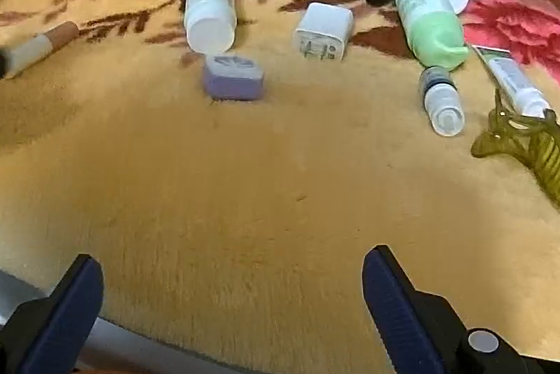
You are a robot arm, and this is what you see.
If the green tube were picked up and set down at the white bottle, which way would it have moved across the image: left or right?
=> Left
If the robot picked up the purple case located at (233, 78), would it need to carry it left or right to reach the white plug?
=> Right
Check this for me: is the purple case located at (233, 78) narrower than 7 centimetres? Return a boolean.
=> True
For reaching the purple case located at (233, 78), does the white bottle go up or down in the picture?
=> Down
